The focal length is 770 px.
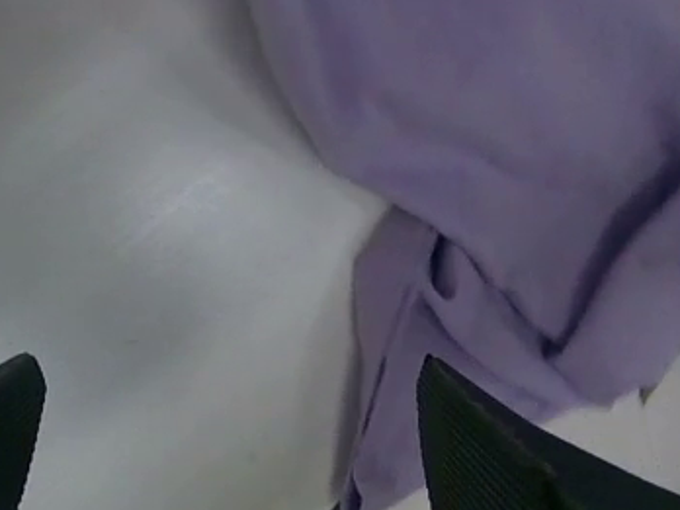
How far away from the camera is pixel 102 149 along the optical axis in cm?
23.9

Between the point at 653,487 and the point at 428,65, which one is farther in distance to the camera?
the point at 428,65

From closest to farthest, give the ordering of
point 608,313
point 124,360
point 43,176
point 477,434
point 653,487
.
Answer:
point 653,487
point 477,434
point 43,176
point 124,360
point 608,313

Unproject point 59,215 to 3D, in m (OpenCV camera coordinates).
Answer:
(-0.088, -0.012, 0.233)

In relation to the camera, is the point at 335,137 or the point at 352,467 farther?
the point at 352,467

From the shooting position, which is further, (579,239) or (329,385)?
(579,239)

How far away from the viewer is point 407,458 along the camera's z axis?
0.327m

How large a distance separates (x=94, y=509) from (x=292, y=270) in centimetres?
11.2

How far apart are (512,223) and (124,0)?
18.3 centimetres

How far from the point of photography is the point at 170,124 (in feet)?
0.830

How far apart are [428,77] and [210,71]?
7.8cm

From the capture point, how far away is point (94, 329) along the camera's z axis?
0.247 m

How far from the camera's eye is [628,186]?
356 millimetres

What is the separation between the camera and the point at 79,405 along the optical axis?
247mm

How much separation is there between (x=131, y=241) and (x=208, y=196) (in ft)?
0.105

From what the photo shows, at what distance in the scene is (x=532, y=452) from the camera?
100 mm

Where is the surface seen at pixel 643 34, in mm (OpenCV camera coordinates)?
(121, -88, 325)

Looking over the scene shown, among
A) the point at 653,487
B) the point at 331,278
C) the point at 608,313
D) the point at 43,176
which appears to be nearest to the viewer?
the point at 653,487

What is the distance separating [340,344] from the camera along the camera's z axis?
1.038ft

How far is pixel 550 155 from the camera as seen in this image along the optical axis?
0.330m

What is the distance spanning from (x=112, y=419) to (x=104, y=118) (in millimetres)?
102

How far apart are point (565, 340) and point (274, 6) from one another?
210 mm

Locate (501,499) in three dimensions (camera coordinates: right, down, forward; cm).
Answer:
(2.0, 3.1, 10.0)
